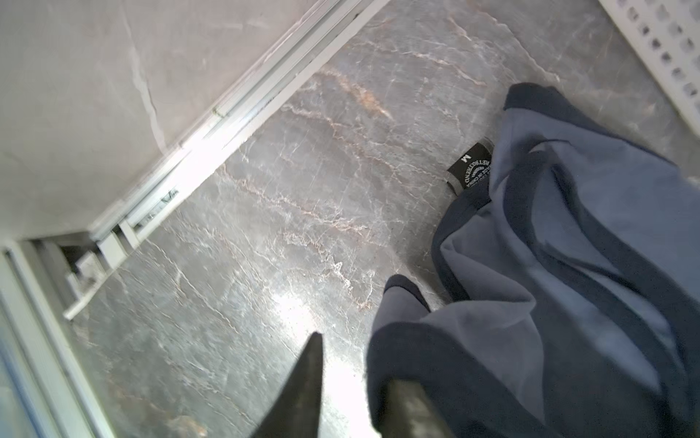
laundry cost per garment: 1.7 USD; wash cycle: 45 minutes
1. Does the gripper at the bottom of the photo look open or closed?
The gripper looks open.
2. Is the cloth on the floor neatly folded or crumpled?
crumpled
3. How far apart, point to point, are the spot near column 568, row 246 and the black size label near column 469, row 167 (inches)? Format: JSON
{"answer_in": 2.9}
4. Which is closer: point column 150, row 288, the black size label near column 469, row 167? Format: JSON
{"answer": "black size label near column 469, row 167"}
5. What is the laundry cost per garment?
1.7 USD
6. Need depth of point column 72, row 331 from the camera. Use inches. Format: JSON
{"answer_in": 8.6}
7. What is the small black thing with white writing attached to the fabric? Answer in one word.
label
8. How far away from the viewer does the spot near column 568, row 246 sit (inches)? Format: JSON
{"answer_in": 5.9}
